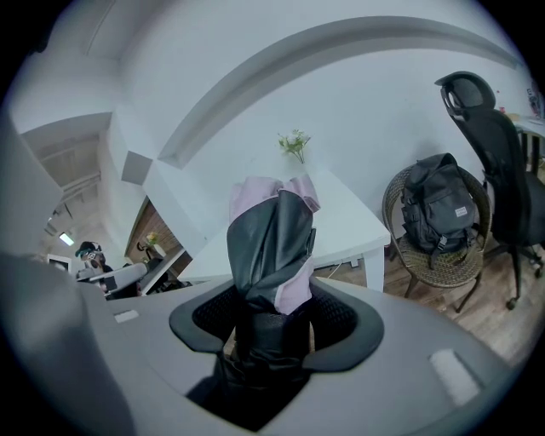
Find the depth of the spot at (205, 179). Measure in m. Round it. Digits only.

0.89

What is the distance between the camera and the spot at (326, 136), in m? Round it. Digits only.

0.59

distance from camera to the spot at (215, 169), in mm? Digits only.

837

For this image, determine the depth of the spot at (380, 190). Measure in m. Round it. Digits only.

0.65

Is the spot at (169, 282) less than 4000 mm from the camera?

yep

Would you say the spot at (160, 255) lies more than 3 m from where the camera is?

nope

